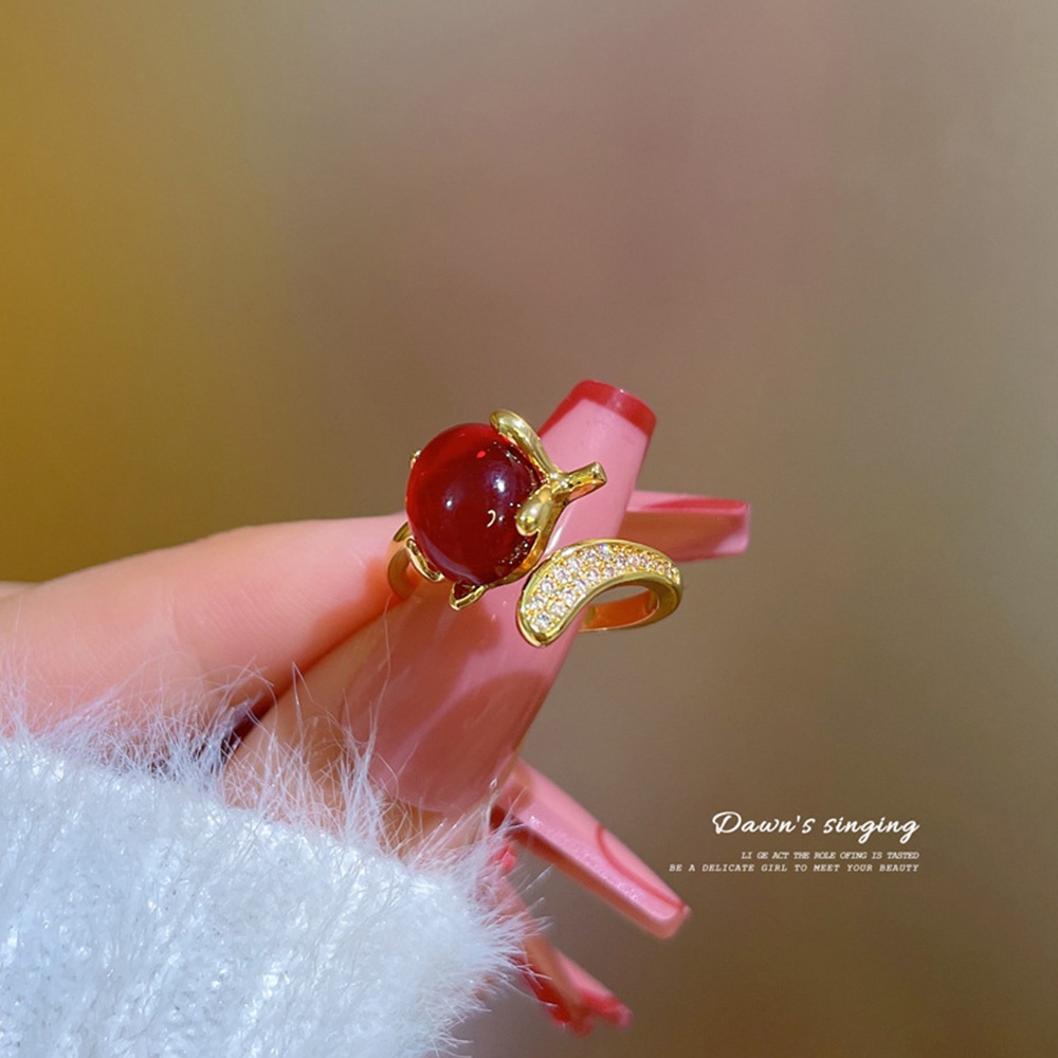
### How far off is the long pink nail seen at 482,649 from whoever took this picture?
Roughly 10.6cm.

### Depth to the point at 644,571, please.
Roughly 10.2cm.

### The point at 251,627 — depth?
Roughly 11.7cm.

### Straight-line distance, the long pink nail seen at 482,649 to the point at 644,571?
Roughly 1.3cm.

